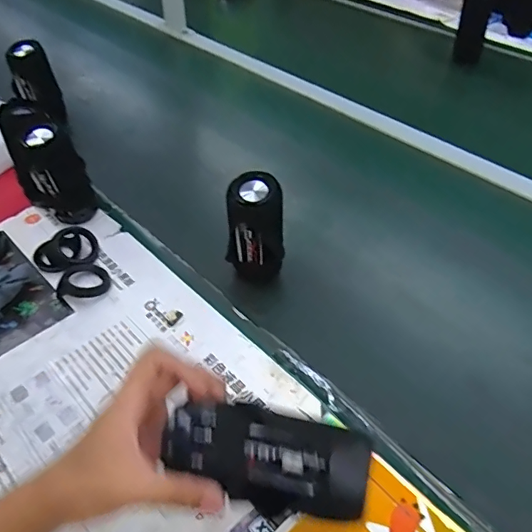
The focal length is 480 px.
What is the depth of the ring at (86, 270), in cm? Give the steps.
Edges: (58, 283), (111, 280)
Actual span ≈ 6.9 cm
Span in pixels = √((111 − 58)² + (283 − 280)²) = 53 px
Distance = focal length × actual span ÷ span in pixels = 480 × 6.9 ÷ 53 = 62.5 cm
